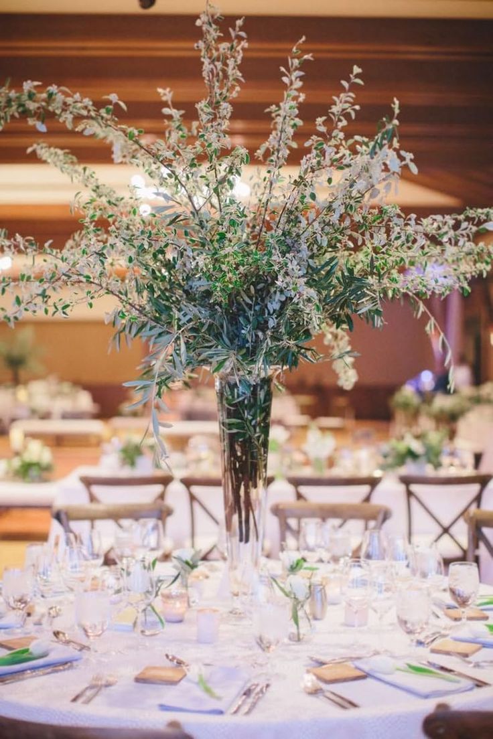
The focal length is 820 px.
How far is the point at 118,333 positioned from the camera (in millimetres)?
2328

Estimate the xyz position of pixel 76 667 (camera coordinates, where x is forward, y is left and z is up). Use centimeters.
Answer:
(187, 39, -68)

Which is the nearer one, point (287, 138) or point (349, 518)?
point (287, 138)

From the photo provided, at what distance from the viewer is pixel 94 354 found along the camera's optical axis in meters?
19.8

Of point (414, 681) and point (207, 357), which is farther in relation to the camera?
point (207, 357)

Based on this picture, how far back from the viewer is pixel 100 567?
277 centimetres

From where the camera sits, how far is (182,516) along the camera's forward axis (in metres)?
4.92

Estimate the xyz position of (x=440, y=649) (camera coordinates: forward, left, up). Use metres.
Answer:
(1.99, -0.47, -0.68)

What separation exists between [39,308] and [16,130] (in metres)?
3.84

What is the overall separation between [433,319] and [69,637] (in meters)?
1.31

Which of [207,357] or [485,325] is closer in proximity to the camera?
[207,357]

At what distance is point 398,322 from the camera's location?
17688 mm

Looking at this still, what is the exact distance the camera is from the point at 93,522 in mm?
3693

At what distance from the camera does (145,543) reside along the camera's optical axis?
2.83 m

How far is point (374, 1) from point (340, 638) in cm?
373

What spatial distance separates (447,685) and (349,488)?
302 cm

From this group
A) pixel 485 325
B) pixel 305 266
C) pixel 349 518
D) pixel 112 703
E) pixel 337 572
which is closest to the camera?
pixel 112 703

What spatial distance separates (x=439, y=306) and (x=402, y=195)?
22.6 feet

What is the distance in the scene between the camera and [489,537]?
4.74 meters

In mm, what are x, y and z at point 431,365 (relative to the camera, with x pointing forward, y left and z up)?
(17453, -3913, 78)

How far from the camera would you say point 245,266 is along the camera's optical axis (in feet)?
7.05

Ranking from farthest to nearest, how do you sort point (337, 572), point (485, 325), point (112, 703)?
point (485, 325), point (337, 572), point (112, 703)

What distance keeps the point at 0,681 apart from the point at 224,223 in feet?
3.99
